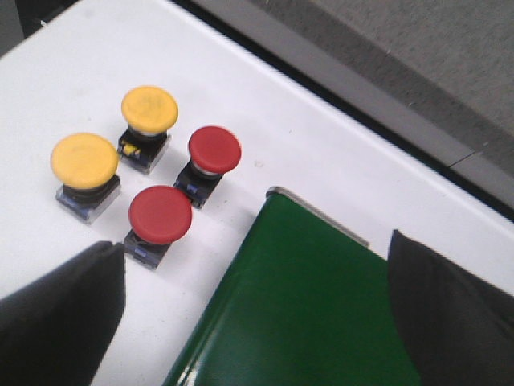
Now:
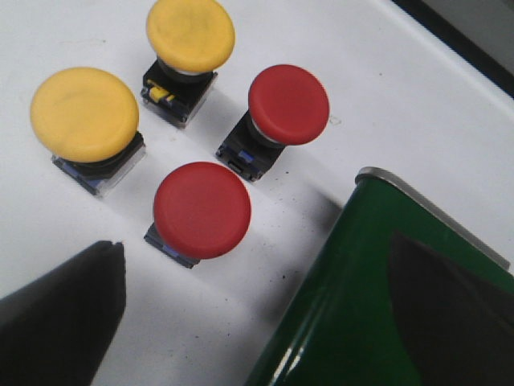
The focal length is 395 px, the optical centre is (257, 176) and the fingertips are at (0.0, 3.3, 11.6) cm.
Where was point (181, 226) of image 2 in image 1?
[147, 223]
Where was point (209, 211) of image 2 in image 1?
[165, 213]
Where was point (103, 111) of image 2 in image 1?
[96, 157]
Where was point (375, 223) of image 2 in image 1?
[276, 221]
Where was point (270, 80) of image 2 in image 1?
[201, 135]
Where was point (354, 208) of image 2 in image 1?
[263, 214]
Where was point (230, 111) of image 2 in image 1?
[181, 161]
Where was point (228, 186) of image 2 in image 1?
[177, 198]
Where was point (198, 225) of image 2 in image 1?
[158, 222]
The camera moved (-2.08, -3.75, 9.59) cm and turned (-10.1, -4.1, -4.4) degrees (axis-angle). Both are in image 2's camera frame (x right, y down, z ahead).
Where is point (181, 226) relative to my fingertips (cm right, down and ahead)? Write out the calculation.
Same point in image 1: (147, 223)
Lens distortion: small
With the camera's turn undone = (147, 223) rotated by (10.1, 4.1, 4.4) degrees = (177, 146)
Parallax in y = 146 − 226 = -80 px
Pixels from centre = 146 − 176 = -30 px
Depth = (focal length × move down − pixels from centre × move ahead) ÷ parallax = (395 × (-3.75) − (-30) × 9.59) ÷ (-80) = (-1481.25 − (-287.7)) ÷ (-80) = -1193.55 ÷ (-80) = 14.9 cm
Right of the camera = (x − centre x) × depth ÷ focal length = (181 − 257) × 14.9 ÷ 395 = -2.9 cm
Down from the camera = (y − centre y) × depth ÷ focal length = (226 − 176) × 14.9 ÷ 395 = 1.9 cm
From the fingertips = (right, down, depth) − fingertips = (-2.9, 1.9, 14.9) − (0.0, 3.3, 11.6) = (-2.9, -1.4, 3.3) cm
Would the fingertips close on that exact spot? no
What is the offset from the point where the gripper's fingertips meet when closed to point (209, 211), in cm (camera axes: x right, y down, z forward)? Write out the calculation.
Same point in image 1: (165, 213)
Lens distortion: small
With the camera's turn undone = (165, 213) rotated by (10.1, 4.1, 4.4) degrees = (194, 137)
Parallax in y = 137 − 211 = -74 px
Pixels from centre = 137 − 176 = -39 px
Depth = (focal length × move down − pixels from centre × move ahead) ÷ parallax = (395 × (-3.75) − (-39) × 9.59) ÷ (-74) = (-1481.25 − (-374.01)) ÷ (-74) = -1107.24 ÷ (-74) = 15.0 cm
Right of the camera = (x − centre x) × depth ÷ focal length = (209 − 257) × 15.0 ÷ 395 = -1.8 cm
Down from the camera = (y − centre y) × depth ÷ focal length = (211 − 176) × 15.0 ÷ 395 = 1.3 cm
From the fingertips = (right, down, depth) − fingertips = (-1.8, 1.3, 15.0) − (0.0, 3.3, 11.6) = (-1.8, -2.0, 3.4) cm
Would the fingertips close on that exact spot? no
